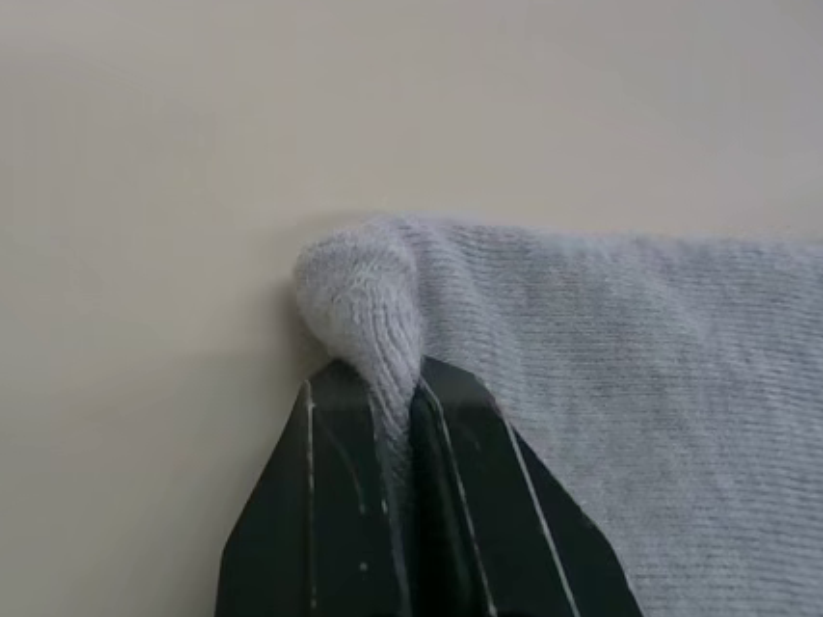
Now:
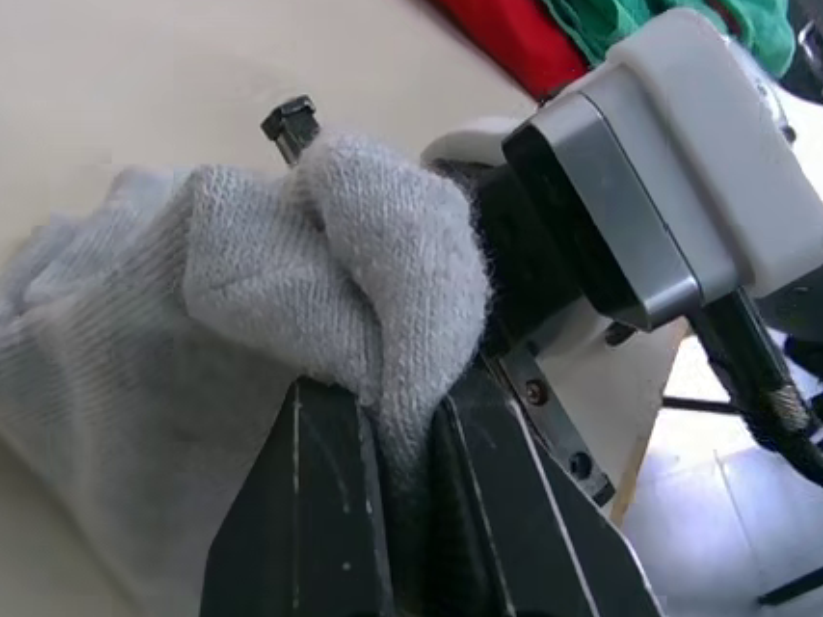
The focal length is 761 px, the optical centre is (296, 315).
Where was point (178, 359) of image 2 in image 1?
moved
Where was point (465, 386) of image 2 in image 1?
on the gripper
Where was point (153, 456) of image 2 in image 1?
moved
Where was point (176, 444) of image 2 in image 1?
moved
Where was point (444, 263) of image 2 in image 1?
moved
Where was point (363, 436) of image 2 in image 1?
on the gripper
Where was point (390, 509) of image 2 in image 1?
on the gripper
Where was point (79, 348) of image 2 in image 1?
moved
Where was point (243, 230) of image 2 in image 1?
moved
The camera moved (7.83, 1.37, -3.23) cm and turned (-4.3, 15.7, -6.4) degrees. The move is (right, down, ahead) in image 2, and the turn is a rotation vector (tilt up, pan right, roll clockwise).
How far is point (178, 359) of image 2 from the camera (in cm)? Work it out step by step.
In image 1: it moved, so can't triangulate
Estimated depth ≈ 10.1 cm
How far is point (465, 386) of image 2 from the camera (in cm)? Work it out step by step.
In image 1: it moves with the camera, so can't triangulate
Estimated depth ≈ 7.7 cm
